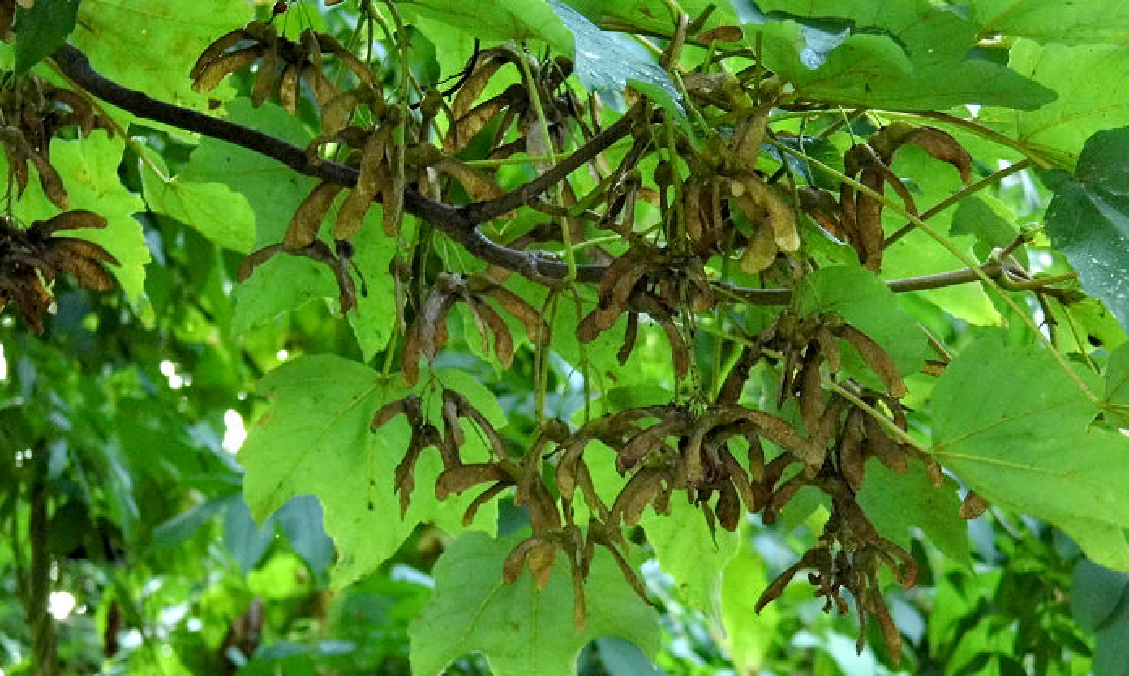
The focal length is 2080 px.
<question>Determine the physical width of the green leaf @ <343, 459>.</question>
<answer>For the green leaf @ <343, 459>, the width is 12.2 centimetres.</answer>
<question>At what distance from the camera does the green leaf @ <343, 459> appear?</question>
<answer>From the look of it, the green leaf @ <343, 459> is 93.3 centimetres from the camera.</answer>
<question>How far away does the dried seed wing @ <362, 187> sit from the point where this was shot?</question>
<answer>In this image, the depth of the dried seed wing @ <362, 187> is roughly 75.4 centimetres.</answer>
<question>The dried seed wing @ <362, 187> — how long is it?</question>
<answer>The estimated length of the dried seed wing @ <362, 187> is 4.2 centimetres.</answer>
